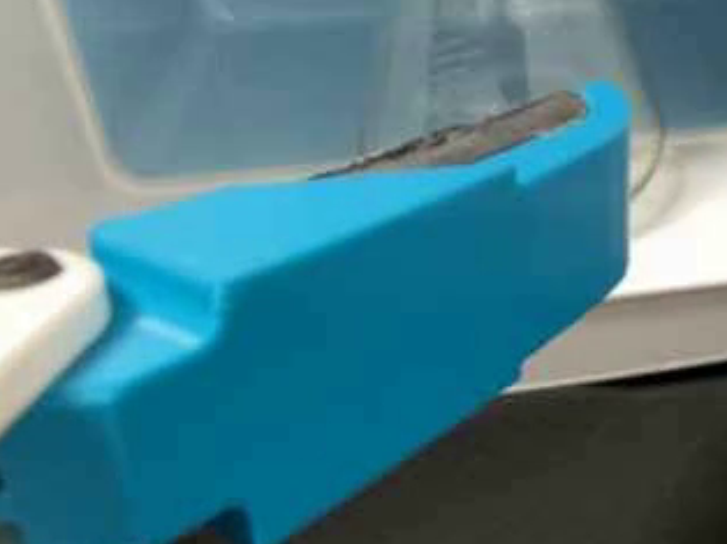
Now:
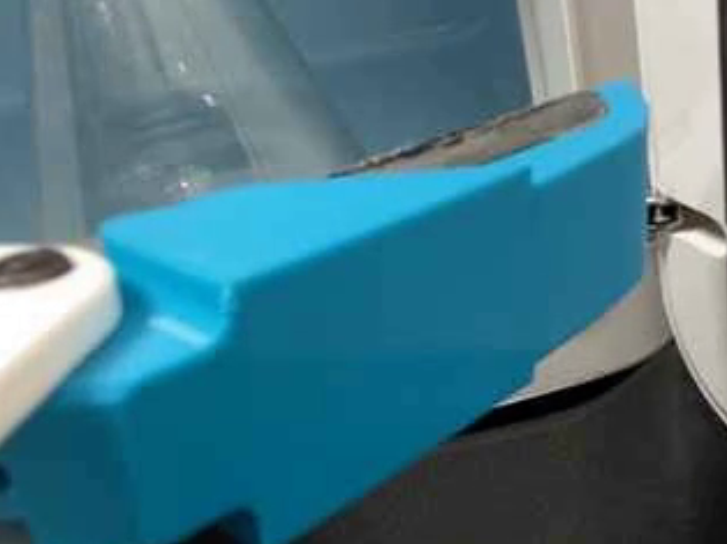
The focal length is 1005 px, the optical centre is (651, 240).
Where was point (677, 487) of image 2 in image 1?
out of view
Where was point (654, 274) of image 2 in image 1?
out of view
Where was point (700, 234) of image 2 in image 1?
out of view
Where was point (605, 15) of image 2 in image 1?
out of view
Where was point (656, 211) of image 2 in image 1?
out of view
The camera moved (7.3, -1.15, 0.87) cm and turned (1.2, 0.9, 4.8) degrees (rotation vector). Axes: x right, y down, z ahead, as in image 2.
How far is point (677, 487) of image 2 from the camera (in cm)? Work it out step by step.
In image 1: out of view, so can't triangulate
Estimated depth ≈ 22.7 cm
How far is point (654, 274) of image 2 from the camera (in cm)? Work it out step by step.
In image 1: out of view, so can't triangulate
Estimated depth ≈ 24.4 cm
